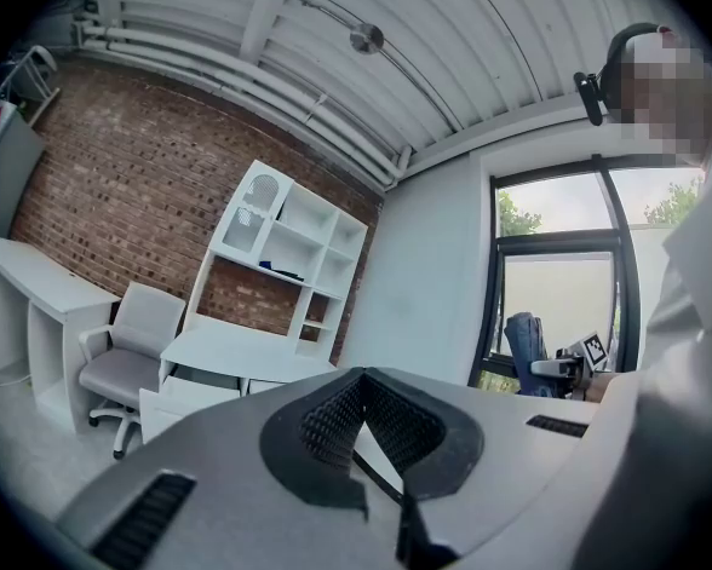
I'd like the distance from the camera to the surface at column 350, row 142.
In this image, the depth of the surface at column 350, row 142 is roughly 140.6 centimetres.
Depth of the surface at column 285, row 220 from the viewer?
The surface at column 285, row 220 appears at a camera distance of 119.6 centimetres.
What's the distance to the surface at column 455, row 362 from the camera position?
From the viewpoint of this photo, the surface at column 455, row 362 is 91.9 centimetres away.
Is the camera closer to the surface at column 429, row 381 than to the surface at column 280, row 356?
Yes.
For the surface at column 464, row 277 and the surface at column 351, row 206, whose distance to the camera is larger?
Out of the surface at column 464, row 277 and the surface at column 351, row 206, the one further from the camera is the surface at column 351, row 206.
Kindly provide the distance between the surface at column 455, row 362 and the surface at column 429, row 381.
The distance separating the surface at column 455, row 362 and the surface at column 429, row 381 is roughly 106.1 centimetres.
